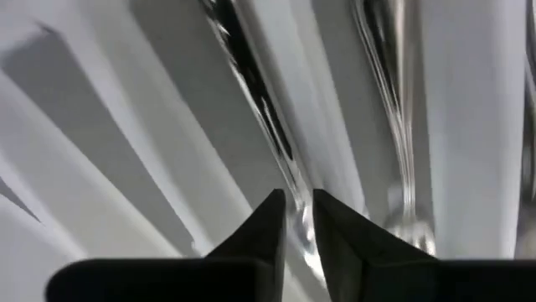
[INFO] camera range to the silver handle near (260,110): 11.5 centimetres
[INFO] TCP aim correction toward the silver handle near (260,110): 1.4 centimetres left, 3.2 centimetres up
